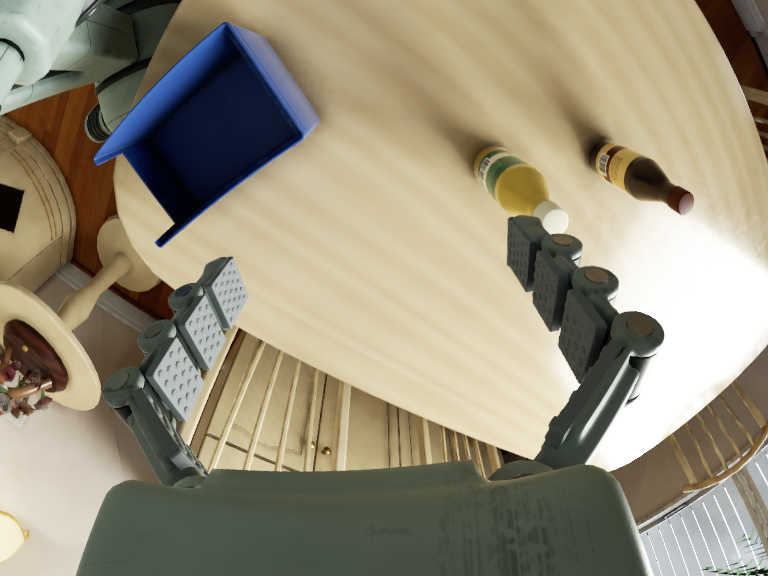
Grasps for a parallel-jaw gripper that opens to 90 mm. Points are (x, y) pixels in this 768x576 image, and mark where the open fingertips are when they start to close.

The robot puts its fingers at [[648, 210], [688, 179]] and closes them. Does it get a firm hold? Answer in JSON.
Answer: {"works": true}

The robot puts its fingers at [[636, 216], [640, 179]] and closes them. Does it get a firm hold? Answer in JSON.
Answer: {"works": false, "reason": "misses"}

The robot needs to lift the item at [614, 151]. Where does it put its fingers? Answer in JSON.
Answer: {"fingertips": [[663, 212], [669, 174]]}

